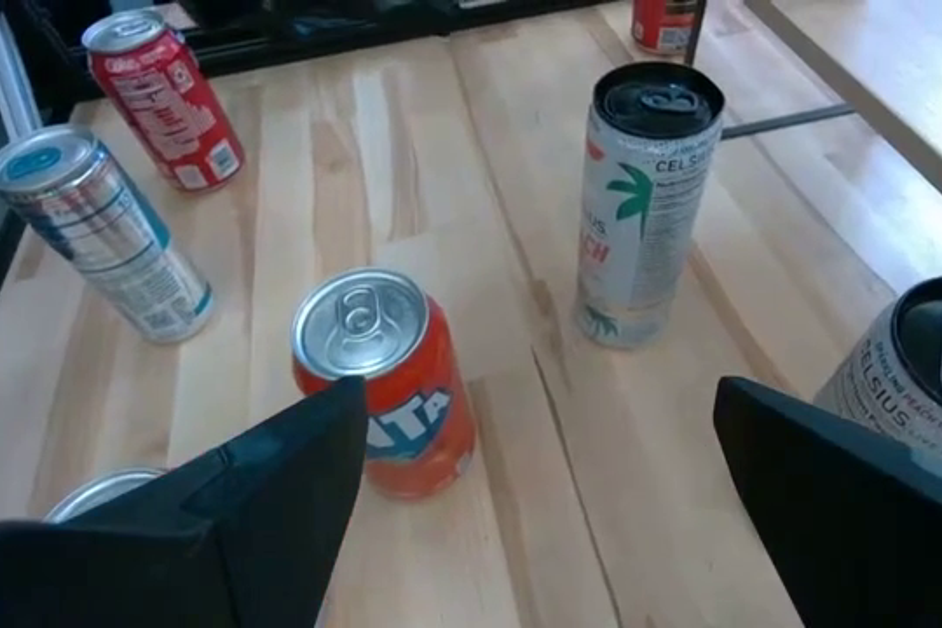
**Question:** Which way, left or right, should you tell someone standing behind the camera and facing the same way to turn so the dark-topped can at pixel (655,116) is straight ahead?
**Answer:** right

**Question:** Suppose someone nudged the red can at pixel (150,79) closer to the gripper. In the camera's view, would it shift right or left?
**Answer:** right

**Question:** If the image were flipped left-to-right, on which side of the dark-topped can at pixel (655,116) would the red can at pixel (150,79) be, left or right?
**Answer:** right

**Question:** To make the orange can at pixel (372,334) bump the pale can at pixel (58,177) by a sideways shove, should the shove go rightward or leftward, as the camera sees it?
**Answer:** leftward

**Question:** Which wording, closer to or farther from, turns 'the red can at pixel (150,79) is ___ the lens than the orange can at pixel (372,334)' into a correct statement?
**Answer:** farther from

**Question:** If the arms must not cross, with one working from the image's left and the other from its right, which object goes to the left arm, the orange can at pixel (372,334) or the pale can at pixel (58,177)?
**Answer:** the pale can

